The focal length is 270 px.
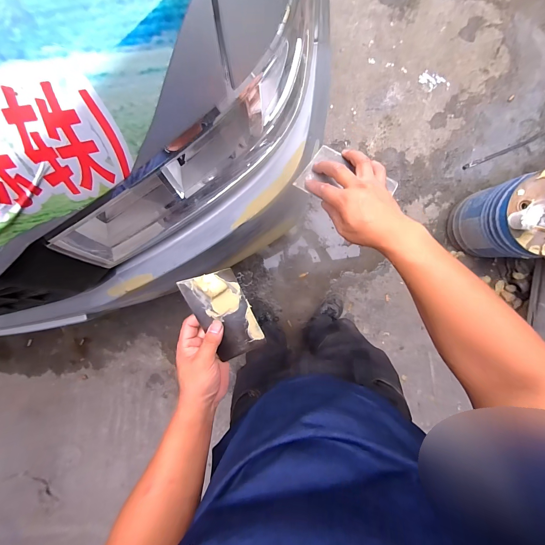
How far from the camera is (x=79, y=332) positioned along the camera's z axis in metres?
1.341

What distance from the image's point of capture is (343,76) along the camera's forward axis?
117.1cm

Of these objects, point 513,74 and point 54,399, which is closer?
point 513,74

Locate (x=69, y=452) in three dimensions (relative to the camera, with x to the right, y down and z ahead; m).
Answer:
(-0.991, 0.877, 1.327)

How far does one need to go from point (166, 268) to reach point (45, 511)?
5.677 feet

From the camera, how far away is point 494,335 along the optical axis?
0.283 metres

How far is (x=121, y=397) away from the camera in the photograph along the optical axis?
1.354m

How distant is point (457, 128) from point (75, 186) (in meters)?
1.425

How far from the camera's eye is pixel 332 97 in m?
1.176

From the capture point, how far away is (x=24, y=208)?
245 millimetres

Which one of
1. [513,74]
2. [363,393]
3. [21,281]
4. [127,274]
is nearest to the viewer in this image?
[21,281]

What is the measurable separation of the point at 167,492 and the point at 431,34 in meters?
1.705

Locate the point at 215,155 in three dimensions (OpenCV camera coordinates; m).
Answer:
(-0.086, -0.176, 0.408)

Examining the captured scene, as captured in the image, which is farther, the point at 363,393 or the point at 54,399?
the point at 54,399

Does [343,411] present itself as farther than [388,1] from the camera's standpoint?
No

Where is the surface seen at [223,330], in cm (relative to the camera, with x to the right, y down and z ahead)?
(-6.8, 8.1, 38.0)

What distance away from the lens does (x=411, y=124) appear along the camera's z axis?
45.99 inches

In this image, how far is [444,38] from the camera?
1.141 m

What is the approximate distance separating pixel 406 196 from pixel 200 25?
1173mm

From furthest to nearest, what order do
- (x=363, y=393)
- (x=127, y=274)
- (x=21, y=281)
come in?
(x=127, y=274) → (x=363, y=393) → (x=21, y=281)

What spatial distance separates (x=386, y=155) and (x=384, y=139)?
0.072 metres

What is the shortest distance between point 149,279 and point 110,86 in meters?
0.341

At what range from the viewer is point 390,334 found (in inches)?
50.88
